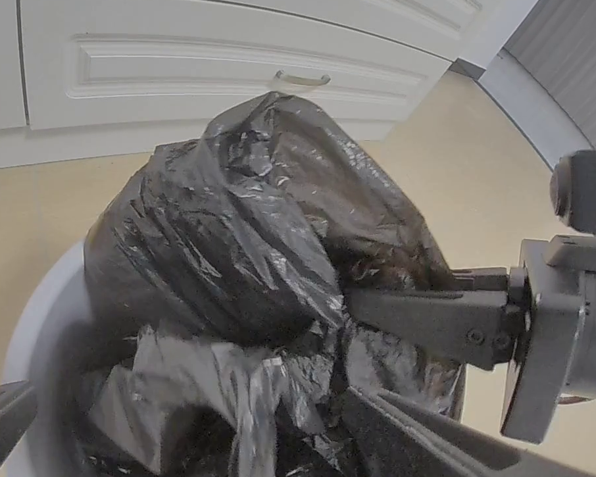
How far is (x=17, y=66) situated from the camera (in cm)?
24.8

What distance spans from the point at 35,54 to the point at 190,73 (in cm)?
19.8

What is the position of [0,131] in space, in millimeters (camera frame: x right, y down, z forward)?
(-357, -135, 297)

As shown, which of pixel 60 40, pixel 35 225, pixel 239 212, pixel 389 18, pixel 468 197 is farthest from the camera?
pixel 468 197

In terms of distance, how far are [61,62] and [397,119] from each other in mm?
734

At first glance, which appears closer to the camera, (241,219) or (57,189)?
(241,219)

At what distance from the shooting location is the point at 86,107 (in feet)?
1.140

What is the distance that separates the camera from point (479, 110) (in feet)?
5.569

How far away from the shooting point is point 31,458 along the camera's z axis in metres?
0.093

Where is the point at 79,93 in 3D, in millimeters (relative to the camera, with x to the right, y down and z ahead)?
(-253, -178, 327)

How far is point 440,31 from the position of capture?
1.938 feet

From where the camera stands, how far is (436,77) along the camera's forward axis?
73.5 centimetres

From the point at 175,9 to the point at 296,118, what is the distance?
30.7 cm

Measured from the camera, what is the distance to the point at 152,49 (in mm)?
337

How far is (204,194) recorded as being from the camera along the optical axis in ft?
0.368

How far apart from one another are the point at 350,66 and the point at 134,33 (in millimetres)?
373

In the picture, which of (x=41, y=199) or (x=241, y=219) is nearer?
(x=241, y=219)

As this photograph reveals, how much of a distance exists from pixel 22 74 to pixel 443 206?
907 millimetres

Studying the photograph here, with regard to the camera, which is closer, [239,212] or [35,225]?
[239,212]

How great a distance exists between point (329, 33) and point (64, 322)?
50.4cm

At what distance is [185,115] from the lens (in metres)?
0.460

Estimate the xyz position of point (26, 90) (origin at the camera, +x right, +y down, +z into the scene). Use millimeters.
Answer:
(-293, -170, 277)

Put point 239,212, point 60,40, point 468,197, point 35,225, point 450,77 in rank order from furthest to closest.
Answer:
point 450,77, point 468,197, point 35,225, point 60,40, point 239,212
